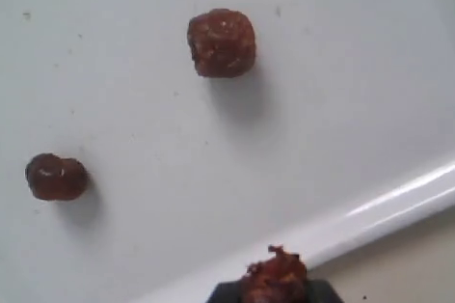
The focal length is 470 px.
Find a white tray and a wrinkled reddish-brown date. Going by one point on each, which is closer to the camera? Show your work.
White tray: pixel (387, 107), depth ≈ 20.0 cm
Wrinkled reddish-brown date: pixel (220, 35), depth ≈ 17.4 cm
Depths: 17.4 < 20.0
Answer: wrinkled reddish-brown date
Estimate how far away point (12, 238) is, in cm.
23.1
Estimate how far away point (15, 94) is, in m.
0.213
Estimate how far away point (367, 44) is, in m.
0.194
